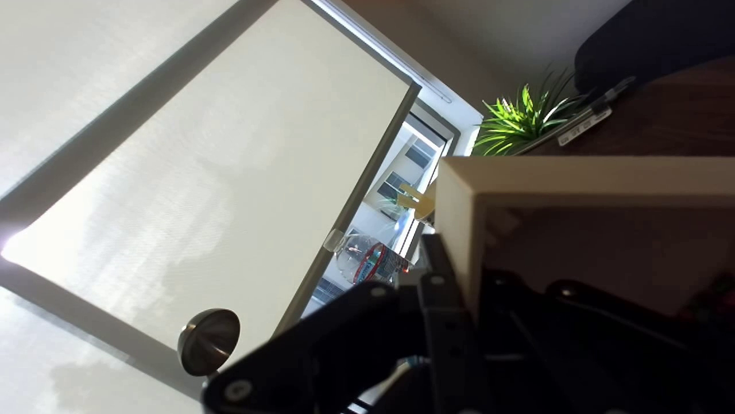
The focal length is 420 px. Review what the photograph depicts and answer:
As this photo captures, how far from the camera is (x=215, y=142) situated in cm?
123.5

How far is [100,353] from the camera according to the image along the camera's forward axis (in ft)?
3.13

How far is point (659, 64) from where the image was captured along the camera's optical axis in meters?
1.32

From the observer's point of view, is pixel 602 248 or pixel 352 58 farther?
pixel 352 58

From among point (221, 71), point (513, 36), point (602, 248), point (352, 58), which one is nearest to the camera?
point (602, 248)

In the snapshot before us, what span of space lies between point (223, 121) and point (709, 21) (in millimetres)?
1434

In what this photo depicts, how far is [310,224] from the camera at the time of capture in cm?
131.6

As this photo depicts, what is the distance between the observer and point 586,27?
1.86 metres

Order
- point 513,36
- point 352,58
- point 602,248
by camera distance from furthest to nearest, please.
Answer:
point 513,36 → point 352,58 → point 602,248

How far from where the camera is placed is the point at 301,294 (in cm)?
121.5

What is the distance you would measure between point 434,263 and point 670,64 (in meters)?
1.52

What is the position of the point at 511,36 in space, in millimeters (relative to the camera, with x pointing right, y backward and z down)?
(656, -1969, -811)

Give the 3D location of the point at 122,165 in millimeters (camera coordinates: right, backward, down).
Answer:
(-638, -1083, -114)

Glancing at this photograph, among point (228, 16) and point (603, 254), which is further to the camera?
point (228, 16)

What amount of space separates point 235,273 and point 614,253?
109.6 centimetres

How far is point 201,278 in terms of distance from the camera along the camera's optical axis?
3.573 feet

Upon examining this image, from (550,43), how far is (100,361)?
2073 millimetres

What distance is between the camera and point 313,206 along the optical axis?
52.89 inches

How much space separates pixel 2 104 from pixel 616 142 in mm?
1280

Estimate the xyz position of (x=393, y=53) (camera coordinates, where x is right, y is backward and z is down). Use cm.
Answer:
(9.9, -183.0, -68.2)

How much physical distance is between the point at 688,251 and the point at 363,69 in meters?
1.62

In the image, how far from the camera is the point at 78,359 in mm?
936

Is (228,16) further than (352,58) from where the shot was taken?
No
